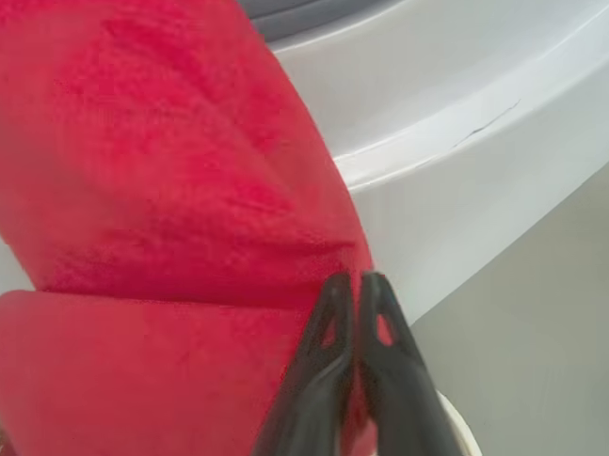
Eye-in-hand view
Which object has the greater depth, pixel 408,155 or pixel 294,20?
Pixel 408,155.
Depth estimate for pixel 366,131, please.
20.1 cm.
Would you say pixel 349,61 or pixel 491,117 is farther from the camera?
Pixel 491,117.
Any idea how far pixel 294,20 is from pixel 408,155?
7.8 cm.
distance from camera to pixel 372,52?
16.9 cm.
